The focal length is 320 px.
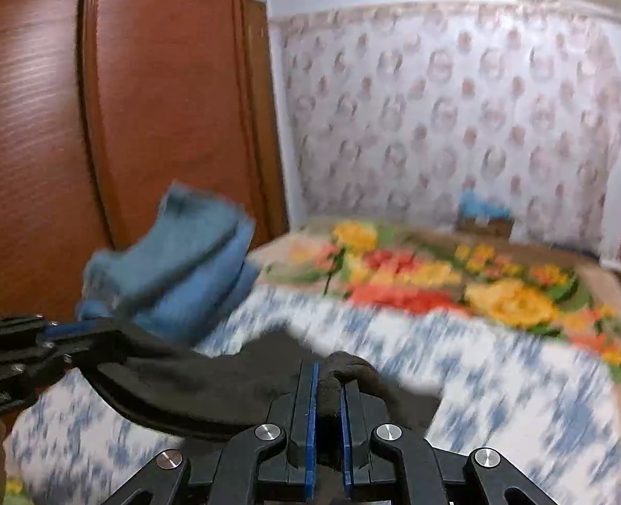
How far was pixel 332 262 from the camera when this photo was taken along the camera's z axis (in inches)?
46.03

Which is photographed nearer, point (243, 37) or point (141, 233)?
point (141, 233)

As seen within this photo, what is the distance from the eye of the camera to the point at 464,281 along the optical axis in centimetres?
100.4

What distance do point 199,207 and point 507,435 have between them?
46.5 centimetres

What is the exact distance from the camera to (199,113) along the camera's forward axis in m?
1.047

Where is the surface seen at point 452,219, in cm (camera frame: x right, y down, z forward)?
(88.0, -22.2, 190.6)

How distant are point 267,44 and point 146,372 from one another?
2377mm

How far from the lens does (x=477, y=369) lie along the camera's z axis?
0.311 m

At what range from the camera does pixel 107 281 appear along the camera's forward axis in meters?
0.320

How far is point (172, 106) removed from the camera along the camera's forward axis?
0.935 meters

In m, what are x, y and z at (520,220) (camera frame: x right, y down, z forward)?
(1.251, -0.231, 1.669)

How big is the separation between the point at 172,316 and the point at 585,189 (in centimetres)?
208.1

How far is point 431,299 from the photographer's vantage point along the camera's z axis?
926mm

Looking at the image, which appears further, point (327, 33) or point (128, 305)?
point (327, 33)

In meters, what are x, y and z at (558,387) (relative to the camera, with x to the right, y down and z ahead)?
(0.271, 0.138, 0.258)

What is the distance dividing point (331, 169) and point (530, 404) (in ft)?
6.850

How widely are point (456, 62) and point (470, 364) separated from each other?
6.181 feet

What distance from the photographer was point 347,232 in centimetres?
141.2

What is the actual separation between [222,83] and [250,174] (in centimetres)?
41.1

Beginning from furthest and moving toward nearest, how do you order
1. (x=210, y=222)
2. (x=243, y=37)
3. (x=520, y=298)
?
(x=243, y=37) → (x=520, y=298) → (x=210, y=222)

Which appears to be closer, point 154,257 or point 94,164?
point 154,257

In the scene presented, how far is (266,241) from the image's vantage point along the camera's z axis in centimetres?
150.0

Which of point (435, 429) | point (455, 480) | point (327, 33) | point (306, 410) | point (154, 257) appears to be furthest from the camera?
point (327, 33)
